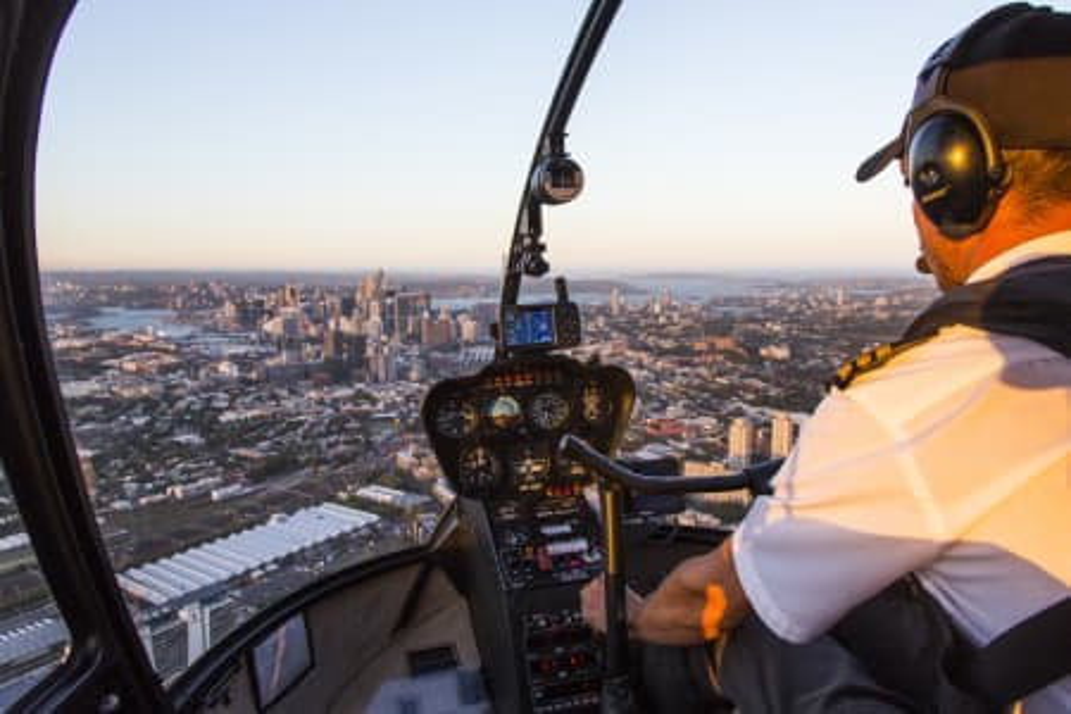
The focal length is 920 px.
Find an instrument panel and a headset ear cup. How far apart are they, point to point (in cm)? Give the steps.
Instrument panel: at (524, 424), depth ≈ 173.4 cm
Headset ear cup: at (955, 174), depth ≈ 71.8 cm
Difference across the image ≈ 43.9 cm
Depth difference = 173.4 − 71.8 = 101.6 cm
Total distance = √(difference across the image² + depth difference²) = √(43.9² + 101.6²) = 110.7 cm
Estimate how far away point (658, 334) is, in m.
1.79
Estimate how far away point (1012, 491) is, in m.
0.65
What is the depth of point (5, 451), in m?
0.96
